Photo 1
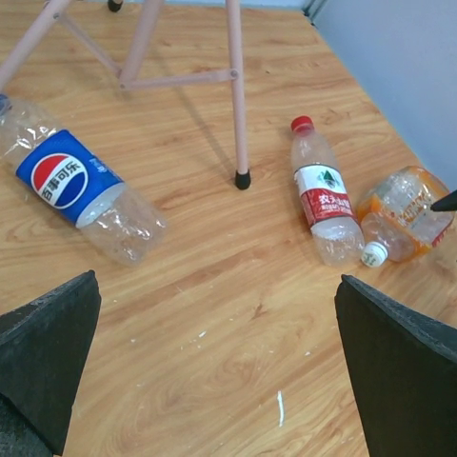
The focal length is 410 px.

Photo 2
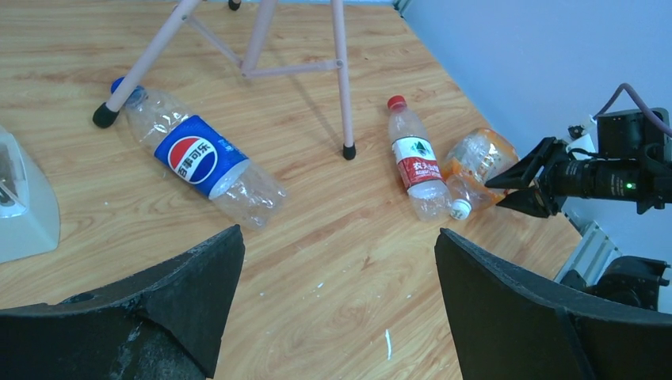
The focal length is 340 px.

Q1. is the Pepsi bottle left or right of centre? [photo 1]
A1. Left.

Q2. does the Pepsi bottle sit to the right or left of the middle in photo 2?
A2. Left.

